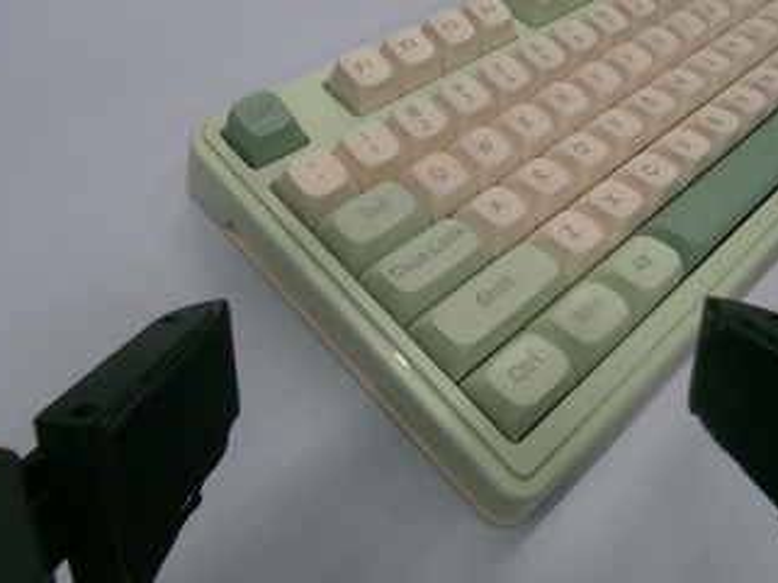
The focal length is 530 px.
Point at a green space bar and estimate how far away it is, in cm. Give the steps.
Pixel: (735, 185)
Edges: (738, 147), (775, 185)
Apparent span = sqrt((775 - 738)^2 + (185 - 147)^2) = 53 px
Real span ≈ 1.6 cm
Distance from the camera = focal length * real span / apparent span = 530 * 1.6 / 53 = 16.0 cm
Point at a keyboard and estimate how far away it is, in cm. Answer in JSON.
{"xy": [543, 171], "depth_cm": 15.4}
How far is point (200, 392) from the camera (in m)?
0.079
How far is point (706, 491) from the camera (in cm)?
13.3
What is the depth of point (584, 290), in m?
0.133
